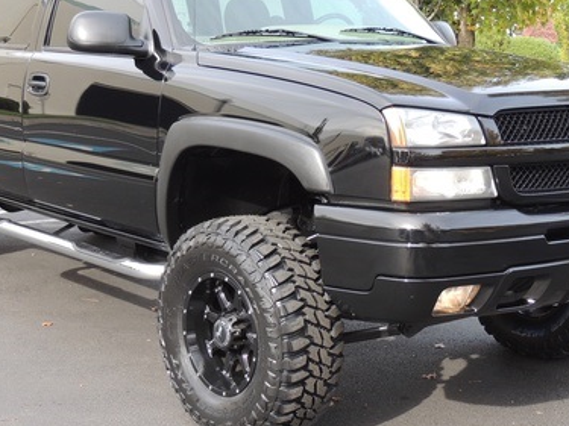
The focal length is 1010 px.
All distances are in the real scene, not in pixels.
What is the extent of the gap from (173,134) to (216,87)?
28cm

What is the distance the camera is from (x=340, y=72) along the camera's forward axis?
3.73 m

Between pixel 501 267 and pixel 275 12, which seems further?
pixel 275 12

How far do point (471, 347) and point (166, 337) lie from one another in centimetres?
187

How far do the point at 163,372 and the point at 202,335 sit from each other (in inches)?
30.1

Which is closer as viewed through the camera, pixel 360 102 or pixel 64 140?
pixel 360 102

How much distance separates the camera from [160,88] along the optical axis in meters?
4.26

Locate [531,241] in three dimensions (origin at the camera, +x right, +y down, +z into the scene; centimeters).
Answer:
(85, 10, 351)

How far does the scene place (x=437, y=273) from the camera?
3.39 metres

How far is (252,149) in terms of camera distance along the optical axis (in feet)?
12.3

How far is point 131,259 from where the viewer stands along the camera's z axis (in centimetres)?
469

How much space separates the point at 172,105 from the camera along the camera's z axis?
165 inches

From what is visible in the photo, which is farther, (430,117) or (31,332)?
(31,332)

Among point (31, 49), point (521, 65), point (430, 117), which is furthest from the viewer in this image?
point (31, 49)

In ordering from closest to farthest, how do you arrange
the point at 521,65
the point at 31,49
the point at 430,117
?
the point at 430,117 → the point at 521,65 → the point at 31,49

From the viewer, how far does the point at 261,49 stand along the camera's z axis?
4216mm

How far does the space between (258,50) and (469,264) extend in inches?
53.3

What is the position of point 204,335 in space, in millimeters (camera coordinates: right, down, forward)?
(-327, 500, 4121)

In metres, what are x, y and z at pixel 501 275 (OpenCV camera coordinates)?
(0.74, 0.21, 3.47)

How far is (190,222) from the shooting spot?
4.42m

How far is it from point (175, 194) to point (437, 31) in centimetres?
194

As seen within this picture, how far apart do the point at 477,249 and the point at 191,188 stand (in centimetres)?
141

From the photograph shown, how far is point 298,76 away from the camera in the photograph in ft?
12.3
